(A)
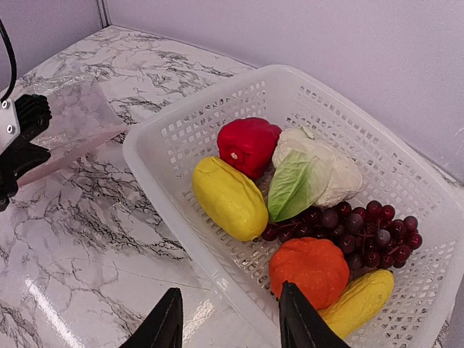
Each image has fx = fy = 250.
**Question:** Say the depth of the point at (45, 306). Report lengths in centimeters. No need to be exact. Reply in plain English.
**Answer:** The depth at the point at (45, 306) is 22cm.

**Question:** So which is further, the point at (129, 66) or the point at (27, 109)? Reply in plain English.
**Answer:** In this photo, of the point at (129, 66) and the point at (27, 109), the more distant one is the point at (129, 66).

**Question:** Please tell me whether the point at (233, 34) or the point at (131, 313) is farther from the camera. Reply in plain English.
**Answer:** As for the point at (233, 34) and the point at (131, 313), the farther away is the point at (233, 34).

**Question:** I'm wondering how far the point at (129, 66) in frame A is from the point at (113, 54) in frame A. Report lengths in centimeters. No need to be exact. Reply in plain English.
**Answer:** distance from the point at (113, 54) in frame A to the point at (129, 66) in frame A is roughly 11cm

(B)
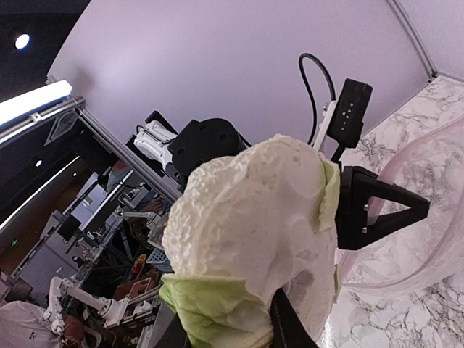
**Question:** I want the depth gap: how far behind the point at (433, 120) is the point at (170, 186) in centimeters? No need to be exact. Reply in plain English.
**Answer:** How much farther the point at (170, 186) is than the point at (433, 120) from the camera: 46cm.

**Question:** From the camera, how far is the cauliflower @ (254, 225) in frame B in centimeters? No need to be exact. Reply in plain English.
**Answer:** The cauliflower @ (254, 225) in frame B is at a depth of 7cm.

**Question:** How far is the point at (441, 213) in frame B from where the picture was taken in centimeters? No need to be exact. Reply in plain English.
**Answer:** The point at (441, 213) in frame B appears at a camera distance of 32cm.

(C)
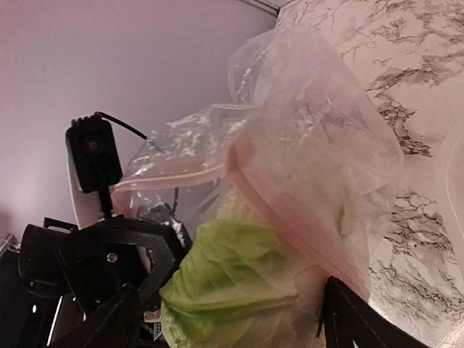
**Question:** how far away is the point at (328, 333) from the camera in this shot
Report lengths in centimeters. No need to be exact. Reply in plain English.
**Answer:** The camera sees the point at (328, 333) at a depth of 8cm.

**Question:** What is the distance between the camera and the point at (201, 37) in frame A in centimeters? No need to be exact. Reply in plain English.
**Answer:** The image puts the point at (201, 37) in frame A at a depth of 58cm.

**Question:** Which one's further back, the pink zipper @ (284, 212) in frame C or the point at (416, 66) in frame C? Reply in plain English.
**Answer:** Looking at the pink zipper @ (284, 212) in frame C and the point at (416, 66) in frame C, the one further back is the point at (416, 66) in frame C.

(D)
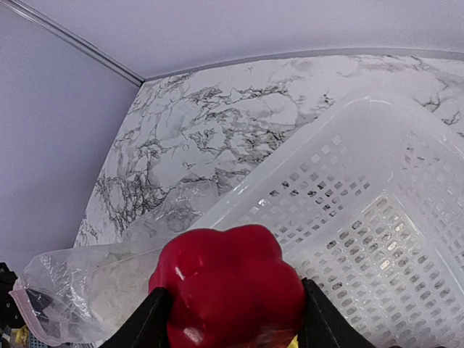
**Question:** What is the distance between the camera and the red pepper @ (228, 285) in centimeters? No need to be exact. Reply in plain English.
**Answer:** The red pepper @ (228, 285) appears at a camera distance of 7cm.

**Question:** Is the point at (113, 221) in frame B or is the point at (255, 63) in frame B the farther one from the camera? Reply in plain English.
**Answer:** Given the point at (113, 221) in frame B and the point at (255, 63) in frame B, the farther one from the lens is the point at (113, 221) in frame B.

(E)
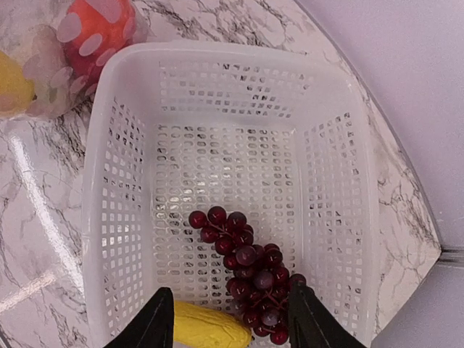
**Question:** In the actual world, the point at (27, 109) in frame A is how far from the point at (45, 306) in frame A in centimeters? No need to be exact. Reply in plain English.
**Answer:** From the point at (27, 109) in frame A to the point at (45, 306) in frame A it is 23cm.

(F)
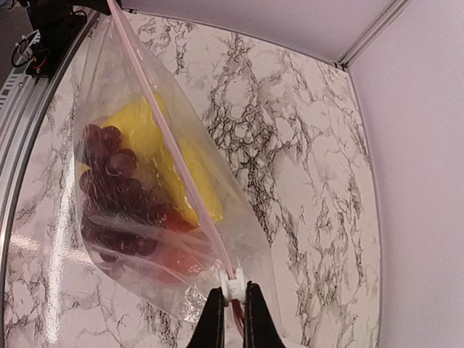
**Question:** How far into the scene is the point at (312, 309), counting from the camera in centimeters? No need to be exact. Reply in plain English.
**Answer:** The point at (312, 309) sits 38cm from the camera.

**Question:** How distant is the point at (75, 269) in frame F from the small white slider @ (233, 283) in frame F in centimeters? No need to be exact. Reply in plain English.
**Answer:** A straight line from the small white slider @ (233, 283) in frame F to the point at (75, 269) in frame F would be 32cm long.

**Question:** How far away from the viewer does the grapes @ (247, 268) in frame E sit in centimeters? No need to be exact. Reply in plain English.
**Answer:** The grapes @ (247, 268) in frame E appears at a camera distance of 24cm.

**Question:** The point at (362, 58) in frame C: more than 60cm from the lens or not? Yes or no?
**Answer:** No.

